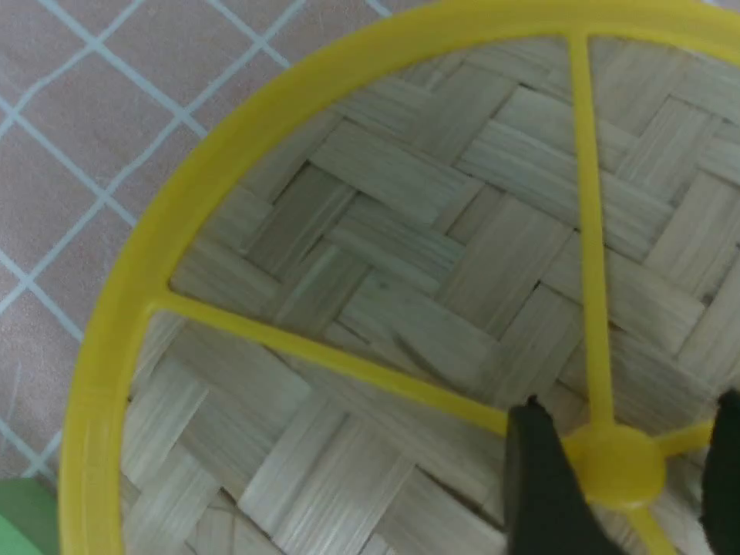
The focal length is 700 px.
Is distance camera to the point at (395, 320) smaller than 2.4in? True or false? False
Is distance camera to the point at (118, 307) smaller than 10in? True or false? True
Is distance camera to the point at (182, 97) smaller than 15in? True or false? True
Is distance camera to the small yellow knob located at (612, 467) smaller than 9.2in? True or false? True
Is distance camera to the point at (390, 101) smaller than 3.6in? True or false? False
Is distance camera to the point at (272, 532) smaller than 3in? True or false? False
